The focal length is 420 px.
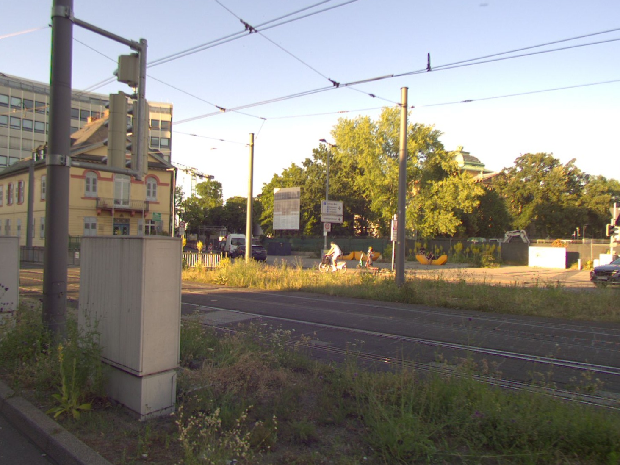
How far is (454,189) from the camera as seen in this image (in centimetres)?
5956

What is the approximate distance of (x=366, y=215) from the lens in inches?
2686

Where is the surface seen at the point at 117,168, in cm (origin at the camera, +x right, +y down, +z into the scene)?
(-263, -86, 561)

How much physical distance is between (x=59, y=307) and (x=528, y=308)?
1085 cm

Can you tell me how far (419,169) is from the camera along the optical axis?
62.3 meters

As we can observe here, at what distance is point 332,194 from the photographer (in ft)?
218

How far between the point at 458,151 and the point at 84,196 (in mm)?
49192

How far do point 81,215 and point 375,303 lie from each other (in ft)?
116

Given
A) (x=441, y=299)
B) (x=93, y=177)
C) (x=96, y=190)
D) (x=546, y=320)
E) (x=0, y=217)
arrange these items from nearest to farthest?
(x=546, y=320) < (x=441, y=299) < (x=96, y=190) < (x=93, y=177) < (x=0, y=217)

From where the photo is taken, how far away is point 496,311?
1014 centimetres

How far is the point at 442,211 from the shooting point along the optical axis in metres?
61.4

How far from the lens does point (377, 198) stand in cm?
6205

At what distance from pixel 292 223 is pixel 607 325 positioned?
54.0 metres

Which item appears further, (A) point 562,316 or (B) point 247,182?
(B) point 247,182

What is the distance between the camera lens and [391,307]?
1033 centimetres

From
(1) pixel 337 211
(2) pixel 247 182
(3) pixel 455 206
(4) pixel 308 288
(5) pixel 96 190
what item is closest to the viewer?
(4) pixel 308 288

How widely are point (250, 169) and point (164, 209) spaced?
84.6 feet

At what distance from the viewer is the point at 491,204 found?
7964 centimetres

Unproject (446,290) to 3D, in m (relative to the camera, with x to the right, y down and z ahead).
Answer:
(4.08, 1.71, 13.12)

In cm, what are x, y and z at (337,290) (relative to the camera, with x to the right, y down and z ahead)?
(80, 166, 1253)

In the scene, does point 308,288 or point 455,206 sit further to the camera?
point 455,206

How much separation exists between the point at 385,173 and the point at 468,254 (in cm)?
2161

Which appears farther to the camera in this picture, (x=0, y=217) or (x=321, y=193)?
(x=321, y=193)
